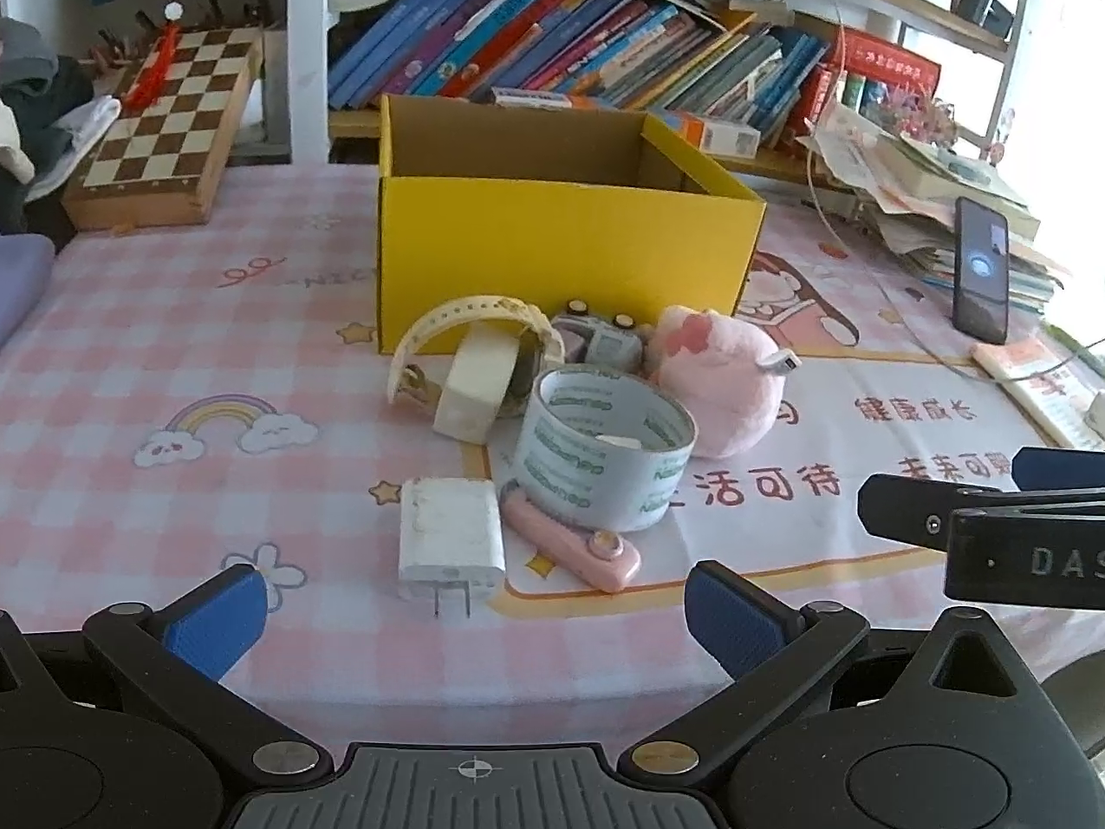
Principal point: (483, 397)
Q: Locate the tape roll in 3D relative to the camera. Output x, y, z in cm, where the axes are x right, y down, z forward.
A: 5.2, 1.5, 26.8
